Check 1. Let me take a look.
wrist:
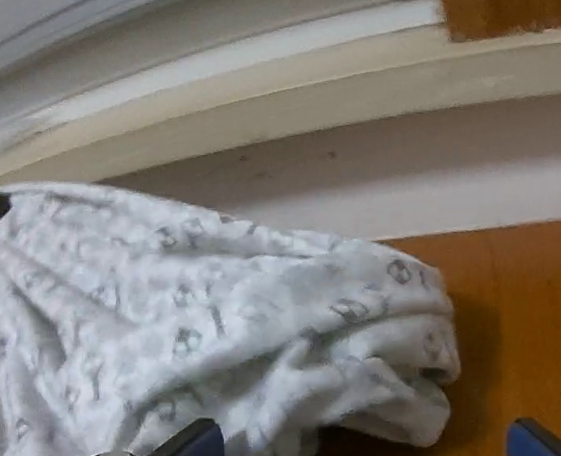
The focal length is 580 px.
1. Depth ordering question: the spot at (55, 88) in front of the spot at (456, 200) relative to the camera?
nope
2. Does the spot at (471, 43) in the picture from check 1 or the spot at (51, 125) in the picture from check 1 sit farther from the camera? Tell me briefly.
The spot at (51, 125) in the picture from check 1.
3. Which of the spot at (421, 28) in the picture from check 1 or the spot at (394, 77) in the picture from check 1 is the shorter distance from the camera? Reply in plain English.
Should be the spot at (394, 77) in the picture from check 1.
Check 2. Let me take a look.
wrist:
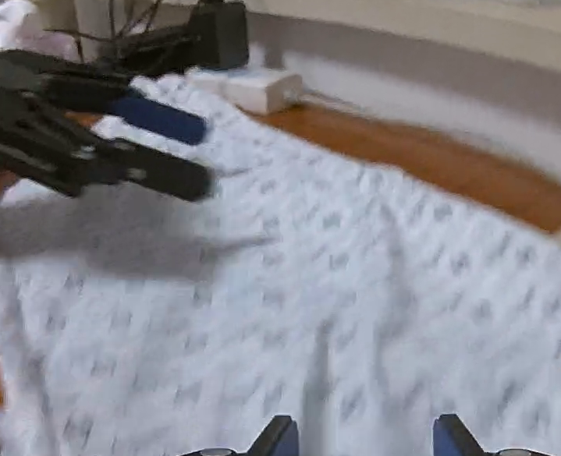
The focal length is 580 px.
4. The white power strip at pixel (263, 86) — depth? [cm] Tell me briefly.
Somewhere near 54.3 centimeters.
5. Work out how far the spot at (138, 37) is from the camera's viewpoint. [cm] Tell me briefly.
About 63.0 centimeters.
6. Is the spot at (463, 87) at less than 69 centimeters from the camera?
yep
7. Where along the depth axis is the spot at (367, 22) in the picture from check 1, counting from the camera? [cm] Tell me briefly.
37.4 centimeters, roughly.
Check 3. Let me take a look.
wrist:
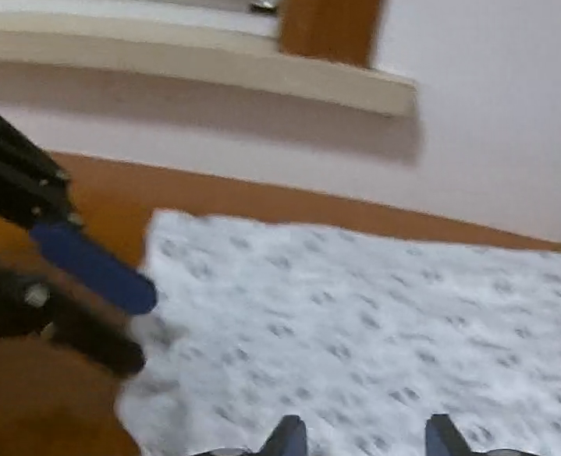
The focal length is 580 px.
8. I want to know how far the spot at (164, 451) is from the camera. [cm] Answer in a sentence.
That's 18.7 centimeters.
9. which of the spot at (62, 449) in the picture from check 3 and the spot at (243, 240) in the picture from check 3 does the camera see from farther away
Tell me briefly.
Farther: the spot at (243, 240) in the picture from check 3
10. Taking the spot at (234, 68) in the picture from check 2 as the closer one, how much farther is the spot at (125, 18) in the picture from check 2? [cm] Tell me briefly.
Roughly 9.3 centimeters farther from the camera.
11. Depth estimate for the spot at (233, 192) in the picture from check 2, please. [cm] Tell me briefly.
Depth: 35.9 centimeters.
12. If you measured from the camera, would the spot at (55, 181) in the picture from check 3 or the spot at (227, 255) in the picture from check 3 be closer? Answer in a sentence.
I'd say the spot at (55, 181) in the picture from check 3.
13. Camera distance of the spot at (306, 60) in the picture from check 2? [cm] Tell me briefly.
Roughly 60.9 centimeters from the viewpoint.
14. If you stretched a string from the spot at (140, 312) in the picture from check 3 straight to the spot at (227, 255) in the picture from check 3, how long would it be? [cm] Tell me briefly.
approx 9.2 centimeters
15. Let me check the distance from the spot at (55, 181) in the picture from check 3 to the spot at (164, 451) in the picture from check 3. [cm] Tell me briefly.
Approximately 11.9 centimeters.
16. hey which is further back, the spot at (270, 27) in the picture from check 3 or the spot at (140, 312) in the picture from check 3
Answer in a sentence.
The spot at (270, 27) in the picture from check 3 is more distant.
